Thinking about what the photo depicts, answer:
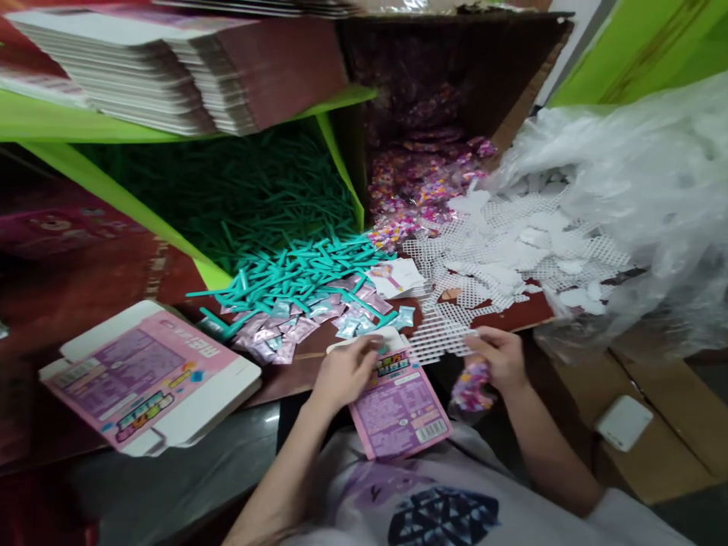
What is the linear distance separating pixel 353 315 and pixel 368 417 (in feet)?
0.70

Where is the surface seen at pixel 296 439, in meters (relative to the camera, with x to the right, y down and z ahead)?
(-0.075, 0.255, 0.298)

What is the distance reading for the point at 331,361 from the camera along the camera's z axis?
1.111 feet

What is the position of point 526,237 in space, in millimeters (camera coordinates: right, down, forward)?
(353, -103, 470)

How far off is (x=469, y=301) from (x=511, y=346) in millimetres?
210

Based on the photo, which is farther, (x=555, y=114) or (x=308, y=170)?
(x=308, y=170)

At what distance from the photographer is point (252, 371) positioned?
15.91 inches

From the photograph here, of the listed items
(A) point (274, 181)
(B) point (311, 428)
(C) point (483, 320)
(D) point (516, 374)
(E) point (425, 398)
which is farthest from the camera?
(A) point (274, 181)

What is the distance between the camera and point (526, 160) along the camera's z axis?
411 mm

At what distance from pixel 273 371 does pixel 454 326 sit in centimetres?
33.5

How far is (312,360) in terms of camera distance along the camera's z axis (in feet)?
1.49

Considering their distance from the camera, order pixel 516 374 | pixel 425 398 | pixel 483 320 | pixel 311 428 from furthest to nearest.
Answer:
pixel 483 320 → pixel 425 398 → pixel 311 428 → pixel 516 374

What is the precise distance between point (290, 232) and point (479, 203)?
0.45 meters

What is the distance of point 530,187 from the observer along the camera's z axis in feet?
1.74

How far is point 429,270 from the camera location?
52.3 cm

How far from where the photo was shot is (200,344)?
43.8 centimetres

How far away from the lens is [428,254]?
1.739 feet

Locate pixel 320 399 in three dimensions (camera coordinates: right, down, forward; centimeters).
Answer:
(-5.1, 20.6, 31.1)

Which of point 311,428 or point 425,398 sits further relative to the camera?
point 425,398

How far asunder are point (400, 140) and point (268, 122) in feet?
1.67

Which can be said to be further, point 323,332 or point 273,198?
point 273,198

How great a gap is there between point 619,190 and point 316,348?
62.4 cm

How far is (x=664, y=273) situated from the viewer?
312mm
